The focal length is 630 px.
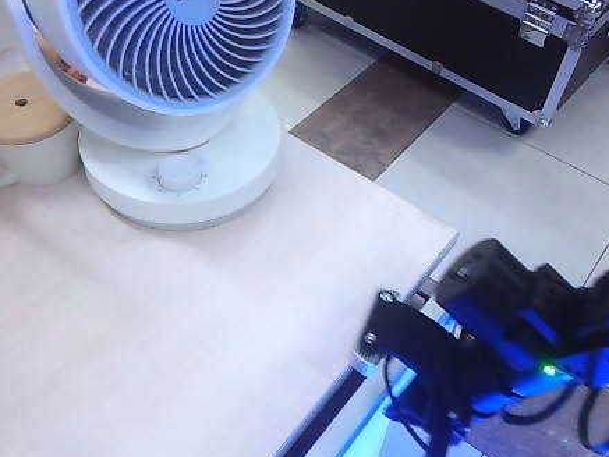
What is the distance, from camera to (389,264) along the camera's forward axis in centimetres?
63.7

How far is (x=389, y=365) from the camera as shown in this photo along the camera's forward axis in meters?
0.54

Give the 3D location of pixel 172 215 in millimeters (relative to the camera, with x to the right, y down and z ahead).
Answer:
(-129, -13, 627)

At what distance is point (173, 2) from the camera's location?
488mm

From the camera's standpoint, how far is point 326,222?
2.190ft

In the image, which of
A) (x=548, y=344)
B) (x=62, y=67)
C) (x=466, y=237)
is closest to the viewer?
(x=548, y=344)

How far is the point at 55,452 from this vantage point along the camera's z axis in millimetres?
510

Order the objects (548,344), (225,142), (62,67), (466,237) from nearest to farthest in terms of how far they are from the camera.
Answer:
(548,344) < (62,67) < (225,142) < (466,237)

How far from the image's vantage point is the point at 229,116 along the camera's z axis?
66.3 centimetres

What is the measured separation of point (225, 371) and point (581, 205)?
146.9 centimetres

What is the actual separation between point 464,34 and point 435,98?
0.884 ft

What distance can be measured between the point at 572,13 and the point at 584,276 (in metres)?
0.66

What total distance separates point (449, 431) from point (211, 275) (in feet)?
0.88

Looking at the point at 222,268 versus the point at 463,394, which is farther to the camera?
the point at 222,268

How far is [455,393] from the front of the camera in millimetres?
493

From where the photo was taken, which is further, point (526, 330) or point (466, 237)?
point (466, 237)

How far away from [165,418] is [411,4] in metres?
1.59

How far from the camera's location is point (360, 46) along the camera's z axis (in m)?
2.15

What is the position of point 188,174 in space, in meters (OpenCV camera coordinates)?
(-0.112, -0.052, 0.624)

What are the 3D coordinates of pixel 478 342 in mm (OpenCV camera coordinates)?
(130, 85, 467)

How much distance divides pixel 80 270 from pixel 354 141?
4.331 feet

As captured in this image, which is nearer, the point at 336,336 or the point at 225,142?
the point at 336,336

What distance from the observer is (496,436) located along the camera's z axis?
1.32 meters
